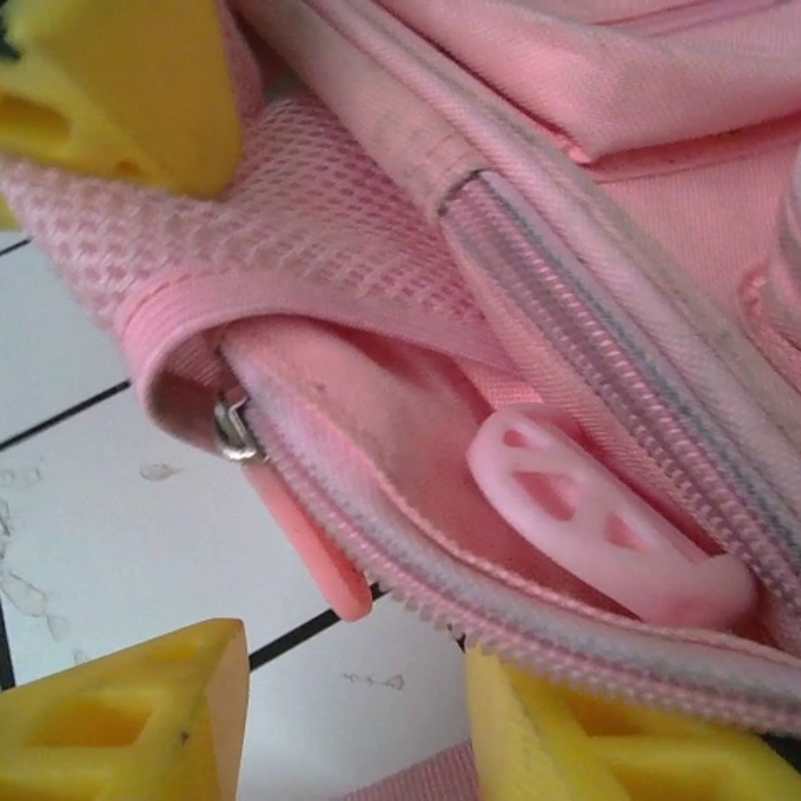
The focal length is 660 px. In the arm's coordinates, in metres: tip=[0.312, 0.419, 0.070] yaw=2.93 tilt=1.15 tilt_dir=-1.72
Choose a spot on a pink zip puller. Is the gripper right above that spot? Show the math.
Pink zip puller: at (551, 491)
Going straight down, the gripper lands at: (392, 742)
Gap right in the image ≈ 0.027 m
Gap up in the image ≈ 0.007 m
Image right, in the arm's axes = (cos(yaw), sin(yaw)) = (cos(2.93), sin(2.93)) = (-0.978, 0.210)
Image up, in the arm's axes = (-sin(yaw), cos(yaw)) = (-0.210, -0.978)
Move = gap right × image right + gap up × image up = 0.027 × (-0.978, 0.210) + 0.007 × (-0.210, -0.978) = (-0.028, -0.001) m
Goal = tip + move = (0.312, 0.419) + (-0.028, -0.001) = (0.284, 0.418) m
Length of the move = √((-0.028)² + (-0.001)²) = 0.028 m
Lined up (within 0.02 m)? 0.028 ≥ 0.02, so no
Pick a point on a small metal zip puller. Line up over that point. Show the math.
Small metal zip puller: at (236, 441)
Going straight down, the gripper lands at: (392, 742)
Gap right in the image ≈ -0.010 m
Gap up in the image ≈ 0.017 m
Image right, in the arm's axes = (cos(yaw), sin(yaw)) = (cos(2.93), sin(2.93)) = (-0.978, 0.210)
Image up, in the arm's axes = (-sin(yaw), cos(yaw)) = (-0.210, -0.978)
Move = gap right × image right + gap up × image up = -0.010 × (-0.978, 0.210) + 0.017 × (-0.210, -0.978) = (0.006, -0.019) m
Goal = tip + move = (0.312, 0.419) + (0.006, -0.019) = (0.318, 0.400) m
Length of the move = √(0.006² + (-0.019)²) = 0.01992 m
Lined up already (within 0.02 m)? 0.01992 < 0.02, so yes
